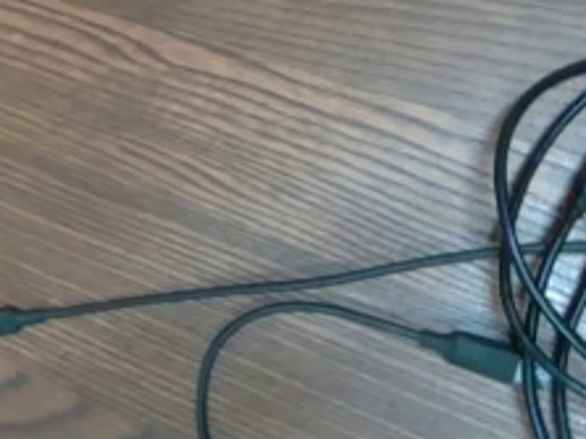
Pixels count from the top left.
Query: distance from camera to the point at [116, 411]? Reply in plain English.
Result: Seen from the camera, the point at [116, 411] lies at a depth of 14.4 in.
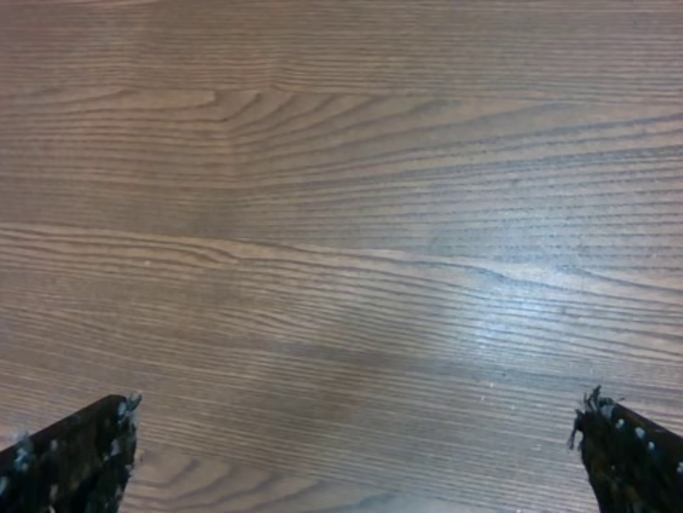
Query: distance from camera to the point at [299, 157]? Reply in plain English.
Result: Seen from the camera, the point at [299, 157] lies at a depth of 14.1 in.
